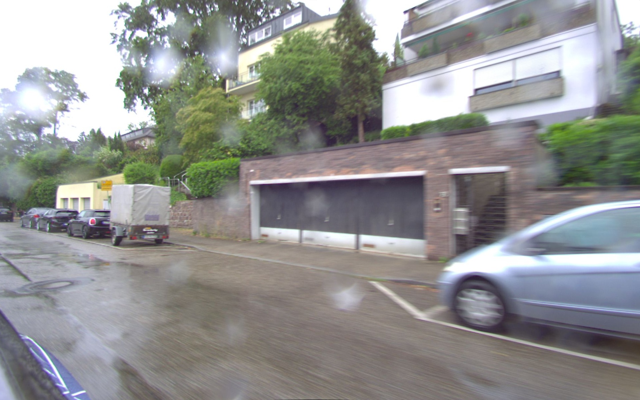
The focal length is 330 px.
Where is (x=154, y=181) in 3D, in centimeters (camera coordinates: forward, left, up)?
(2356, 1139, 122)

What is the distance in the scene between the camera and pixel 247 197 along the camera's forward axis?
14.0m

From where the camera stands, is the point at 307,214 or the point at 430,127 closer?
the point at 307,214

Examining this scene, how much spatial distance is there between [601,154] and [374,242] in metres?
5.91

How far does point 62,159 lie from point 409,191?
43.1 m

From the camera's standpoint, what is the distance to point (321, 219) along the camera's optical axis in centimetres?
1204

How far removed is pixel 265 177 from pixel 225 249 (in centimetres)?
310

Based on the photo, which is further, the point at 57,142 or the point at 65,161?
the point at 57,142

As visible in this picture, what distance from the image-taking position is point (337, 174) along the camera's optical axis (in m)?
10.9

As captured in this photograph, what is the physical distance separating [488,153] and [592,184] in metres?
2.38

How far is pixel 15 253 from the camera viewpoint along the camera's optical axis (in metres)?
11.4

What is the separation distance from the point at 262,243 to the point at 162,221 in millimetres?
3980

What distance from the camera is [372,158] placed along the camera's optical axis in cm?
998

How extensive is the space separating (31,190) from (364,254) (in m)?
45.8

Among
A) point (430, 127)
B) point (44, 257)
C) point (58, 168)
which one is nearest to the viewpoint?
point (44, 257)

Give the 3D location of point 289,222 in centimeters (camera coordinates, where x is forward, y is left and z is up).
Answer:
(1296, 99, -89)

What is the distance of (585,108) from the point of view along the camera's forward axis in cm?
1421

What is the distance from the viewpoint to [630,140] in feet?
22.5

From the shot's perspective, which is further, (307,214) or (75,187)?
(75,187)

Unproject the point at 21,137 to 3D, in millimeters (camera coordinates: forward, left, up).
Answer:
(51804, 45792, 9222)

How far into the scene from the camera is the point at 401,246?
389 inches

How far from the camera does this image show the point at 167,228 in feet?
43.3

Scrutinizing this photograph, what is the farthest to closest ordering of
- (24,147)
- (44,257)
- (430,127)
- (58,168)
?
(24,147), (58,168), (430,127), (44,257)
